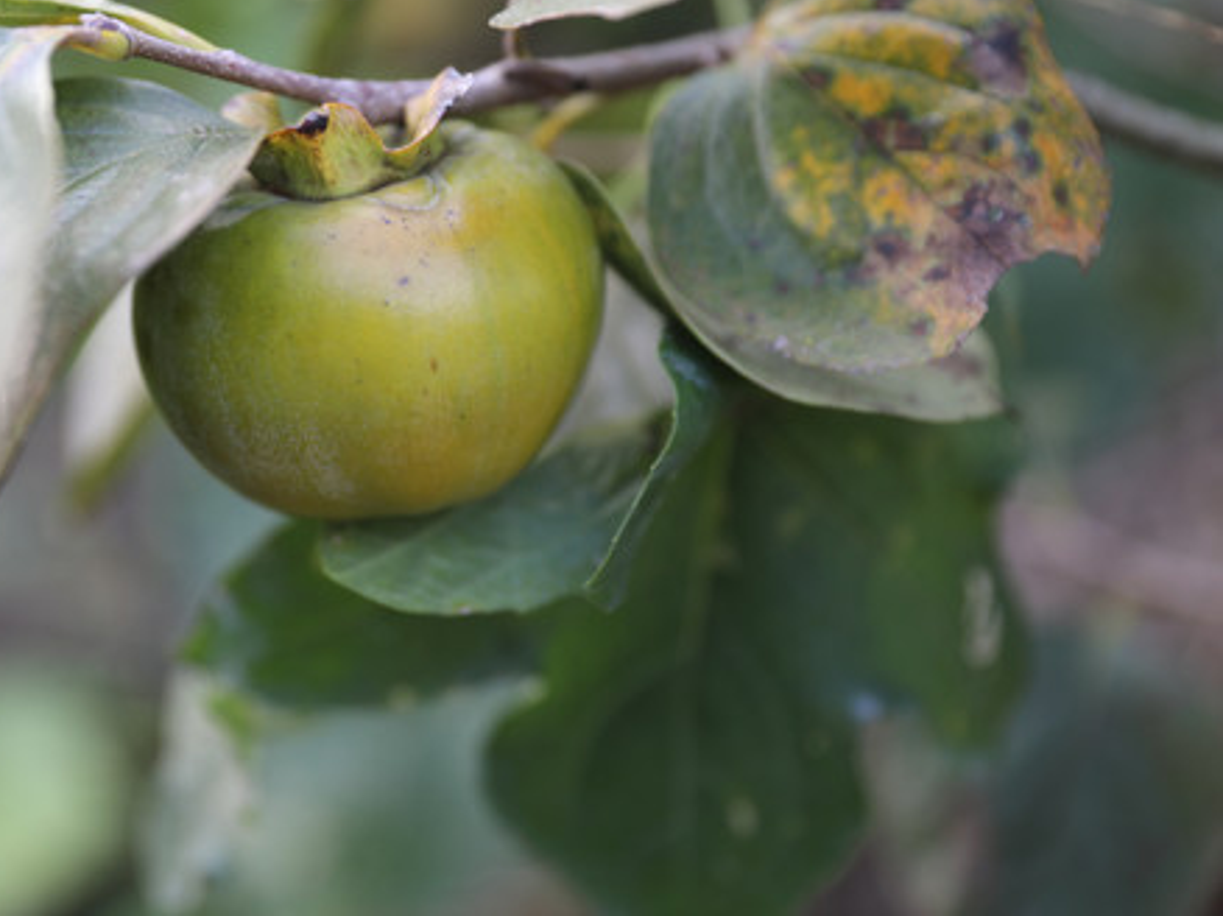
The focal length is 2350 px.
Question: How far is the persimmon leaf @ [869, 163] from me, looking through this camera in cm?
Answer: Around 32.7cm

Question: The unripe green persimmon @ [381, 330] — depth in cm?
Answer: Around 29.5cm

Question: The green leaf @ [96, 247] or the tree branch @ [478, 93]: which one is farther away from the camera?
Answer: The tree branch

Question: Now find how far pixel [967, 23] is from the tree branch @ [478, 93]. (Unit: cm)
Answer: Around 6.9cm

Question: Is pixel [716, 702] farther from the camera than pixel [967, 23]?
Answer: Yep

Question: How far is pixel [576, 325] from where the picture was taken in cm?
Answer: Around 31.3cm

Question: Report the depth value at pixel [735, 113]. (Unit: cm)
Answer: Around 34.1cm

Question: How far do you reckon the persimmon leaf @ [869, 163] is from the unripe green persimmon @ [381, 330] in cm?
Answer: Around 7.8cm

